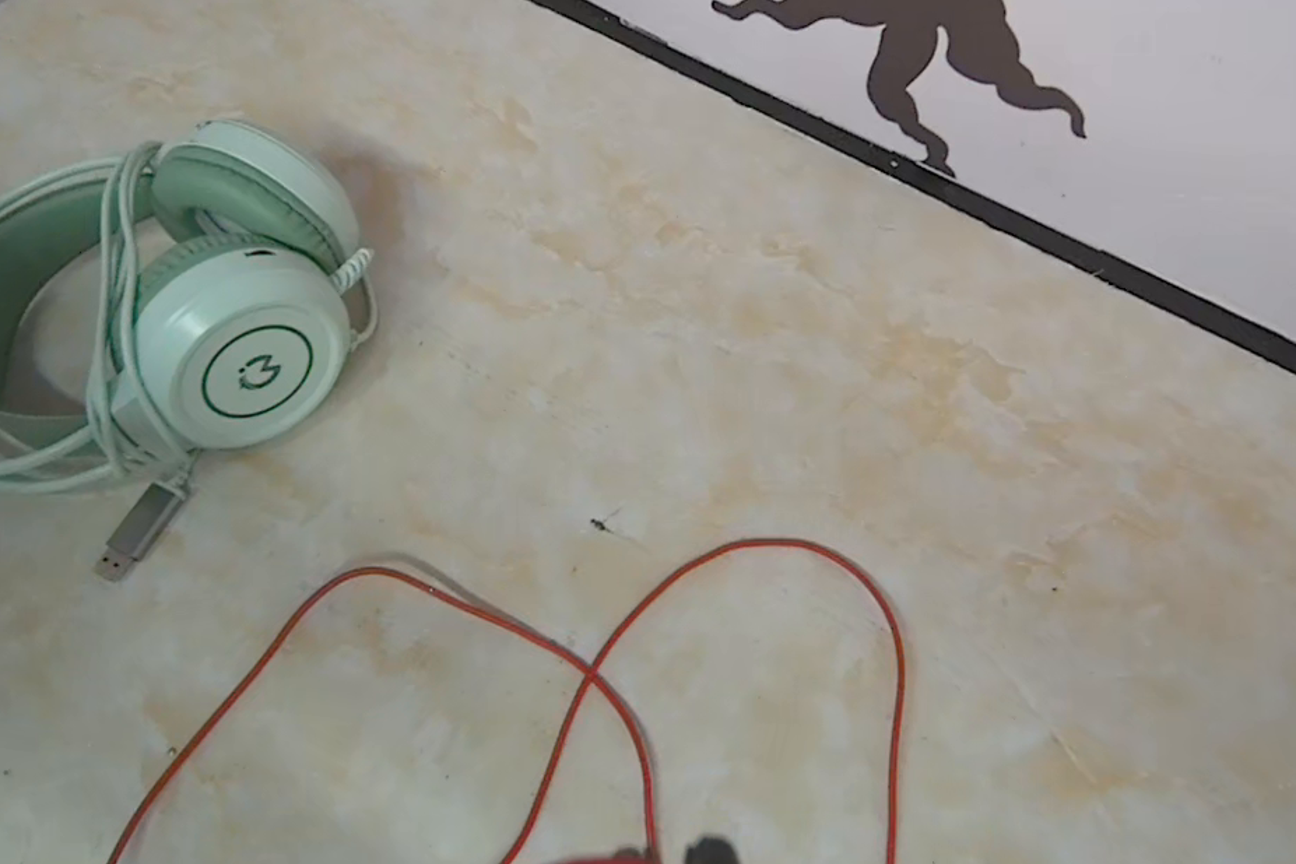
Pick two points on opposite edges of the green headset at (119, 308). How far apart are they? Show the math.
Real size ~ 17.3 cm
Endpoints: (74, 166), (174, 478)
Size in pixels = sqrt((174 - 74)**2 + (478 - 166)**2) = 328 px
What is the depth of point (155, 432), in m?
0.43
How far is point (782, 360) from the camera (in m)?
0.53
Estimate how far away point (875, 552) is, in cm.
47.4
